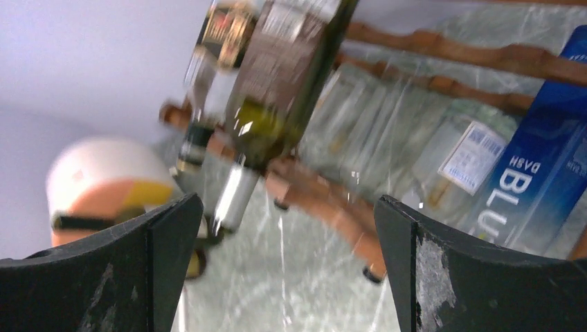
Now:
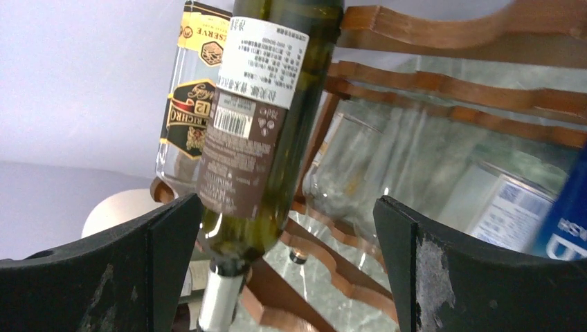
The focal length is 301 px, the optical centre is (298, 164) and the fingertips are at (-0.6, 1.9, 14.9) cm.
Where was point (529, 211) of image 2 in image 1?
[489, 150]
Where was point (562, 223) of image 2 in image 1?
[514, 159]
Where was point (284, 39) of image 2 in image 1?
out of view
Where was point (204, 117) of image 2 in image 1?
[236, 40]
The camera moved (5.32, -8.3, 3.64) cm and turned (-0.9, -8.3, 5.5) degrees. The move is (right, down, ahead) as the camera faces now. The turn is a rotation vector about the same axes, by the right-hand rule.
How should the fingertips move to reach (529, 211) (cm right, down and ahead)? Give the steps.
Match in image 1: (489, 150)
Lens distortion: small
Corrected for the turn = (489, 150) rotated by (0.9, 8.3, -5.5) degrees = (554, 121)
Parallax in y = 121 - 211 = -90 px
Pixels from centre = 121 - 164 = -43 px
Depth = (focal length * move down - pixels from centre * move ahead) / parallax = (301 * (-8.3) - (-43) * 3.64) / (-90) = (-2498.3 - (-156.52)) / (-90) = -2341.78 / (-90) = 26.0 cm
Right of the camera ≈ 20.2 cm
Down from the camera ≈ 4.1 cm
From the fingertips = (right, down, depth) - fingertips = (20.2, 4.1, 26.0) - (-0.6, 1.9, 14.9) = (20.8, 2.2, 11.1) cm
Would the fingertips close on that exact spot? no
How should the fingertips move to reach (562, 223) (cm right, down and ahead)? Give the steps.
Match in image 1: (514, 159)
Lens distortion: small
Corrected for the turn = (514, 159) rotated by (0.9, 8.3, -5.5) degrees = (587, 128)
Parallax in y = 128 - 223 = -95 px
Pixels from centre = 128 - 164 = -36 px
Depth = (focal length * move down - pixels from centre * move ahead) / parallax = (301 * (-8.3) - (-36) * 3.64) / (-95) = (-2498.3 - (-131.04)) / (-95) = -2367.26 / (-95) = 24.9 cm
Right of the camera ≈ 22.1 cm
Down from the camera ≈ 5.0 cm
From the fingertips = (right, down, depth) - fingertips = (22.1, 5.0, 24.9) - (-0.6, 1.9, 14.9) = (22.7, 3.1, 10.0) cm
Would the fingertips close on that exact spot? no
